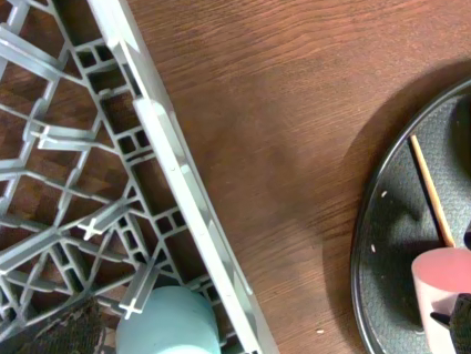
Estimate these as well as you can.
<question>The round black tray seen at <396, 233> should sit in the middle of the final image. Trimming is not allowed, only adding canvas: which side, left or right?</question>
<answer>right</answer>
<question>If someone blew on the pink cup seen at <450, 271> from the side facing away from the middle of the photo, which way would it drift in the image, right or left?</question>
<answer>left</answer>
